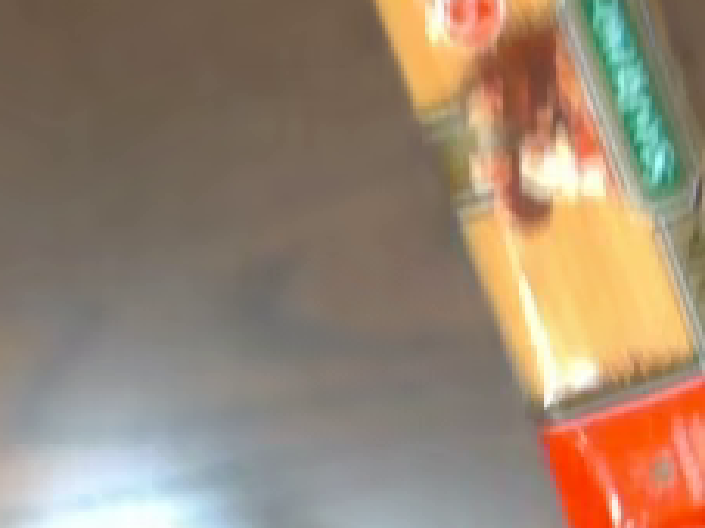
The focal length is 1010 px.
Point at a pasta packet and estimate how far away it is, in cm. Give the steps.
Pixel: (579, 159)
Opposite edges: (457, 215), (697, 122)
Size in the image = √((697 - 457)² + (215 - 122)²) = 257 px
Actual size ≈ 7.6 cm
Depth = focal length × actual size / size in the image = 1010 × 7.6 / 257 = 29.9 cm
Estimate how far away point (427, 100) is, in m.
0.31
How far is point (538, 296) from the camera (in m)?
0.32
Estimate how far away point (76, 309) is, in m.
0.37
